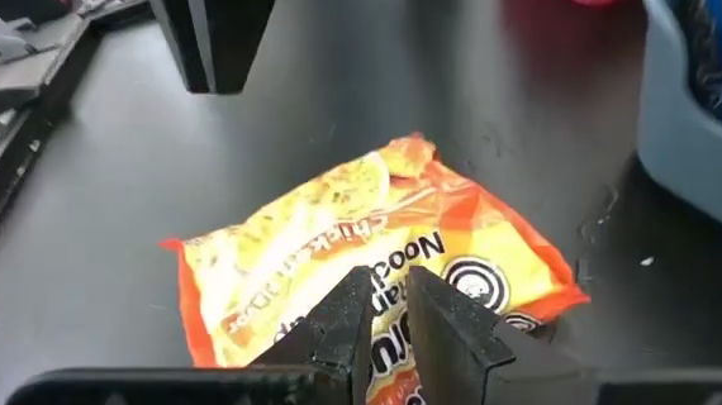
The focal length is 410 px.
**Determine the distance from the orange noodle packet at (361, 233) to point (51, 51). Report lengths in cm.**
about 363 centimetres

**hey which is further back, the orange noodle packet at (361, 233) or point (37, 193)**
point (37, 193)

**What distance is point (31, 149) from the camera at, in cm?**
about 33 centimetres

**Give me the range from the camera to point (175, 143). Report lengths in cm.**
about 28 centimetres

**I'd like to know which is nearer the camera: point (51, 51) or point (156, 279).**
point (156, 279)

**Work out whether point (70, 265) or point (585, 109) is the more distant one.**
point (70, 265)

